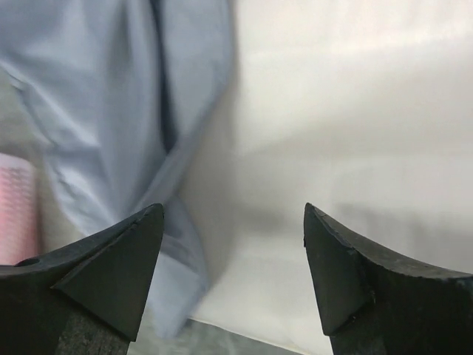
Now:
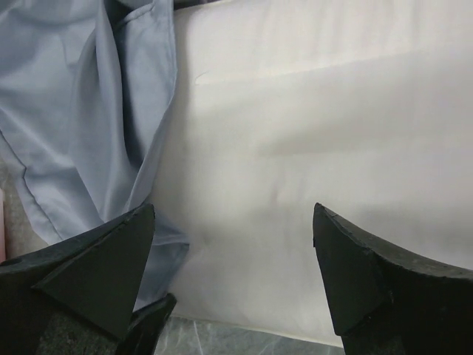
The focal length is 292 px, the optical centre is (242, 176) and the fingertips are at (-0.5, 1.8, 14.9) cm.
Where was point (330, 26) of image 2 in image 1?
out of view
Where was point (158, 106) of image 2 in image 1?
[201, 85]
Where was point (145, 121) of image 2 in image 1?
[185, 102]
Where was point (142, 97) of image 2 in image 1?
[181, 73]
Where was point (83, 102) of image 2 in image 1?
[112, 78]
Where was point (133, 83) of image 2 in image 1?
[172, 56]
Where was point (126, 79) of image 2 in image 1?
[163, 51]
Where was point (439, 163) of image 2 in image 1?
out of view
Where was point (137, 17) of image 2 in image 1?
out of view
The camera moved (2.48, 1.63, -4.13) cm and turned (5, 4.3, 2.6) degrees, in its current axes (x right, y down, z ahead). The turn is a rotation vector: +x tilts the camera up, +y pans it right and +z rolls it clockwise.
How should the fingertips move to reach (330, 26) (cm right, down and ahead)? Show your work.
In image 1: out of view, so can't triangulate
Depth by eye ≈ 20.8 cm
Right of the camera ≈ 6.4 cm
Down from the camera ≈ -10.8 cm
From the fingertips = (right, down, depth) - fingertips = (6.4, -10.8, 20.8) - (-0.5, 1.8, 14.9) = (6.9, -12.6, 5.9) cm
Between the fingers? no
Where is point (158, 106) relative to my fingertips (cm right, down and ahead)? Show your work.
In image 1: (201, 85)
Lens distortion: small
Corrected for the turn = (201, 85) rotated by (-5, -4.3, -2.6) degrees = (176, 114)
Shift in x = 176 - 158 = 18 px
Pixels from centre = 176 - 242 = -66 px
Depth = (focal length × move right - pixels from centre × move ahead) / shift = (292 × 2.48 - (-66) × (-4.13)) / 18 = (724.16 - 272.58) / 18 = 451.58 / 18 = 25.1 cm
Right of the camera = (x - centre x) × depth / focal length = (158 - 242) × 25.1 / 292 = -7.2 cm
Down from the camera = (y - centre y) × depth / focal length = (106 - 176) × 25.1 / 292 = -6.0 cm
From the fingertips = (right, down, depth) - fingertips = (-7.2, -6.0, 25.1) - (-0.5, 1.8, 14.9) = (-6.7, -7.8, 10.2) cm
Between the fingers? no
